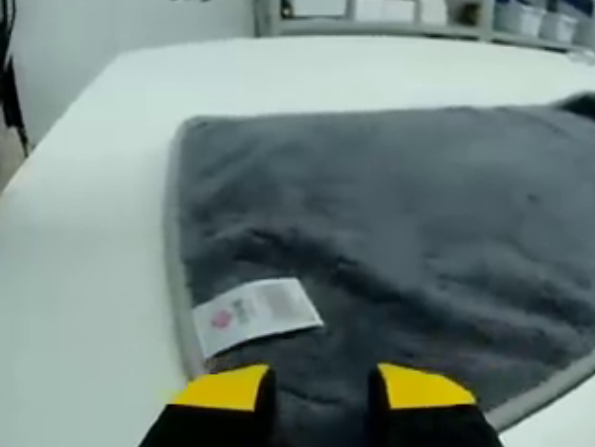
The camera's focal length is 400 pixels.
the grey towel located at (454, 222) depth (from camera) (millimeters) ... 229
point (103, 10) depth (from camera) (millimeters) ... 2019
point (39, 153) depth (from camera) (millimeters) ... 345
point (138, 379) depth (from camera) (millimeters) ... 142
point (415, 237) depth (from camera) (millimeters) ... 216
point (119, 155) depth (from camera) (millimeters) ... 326
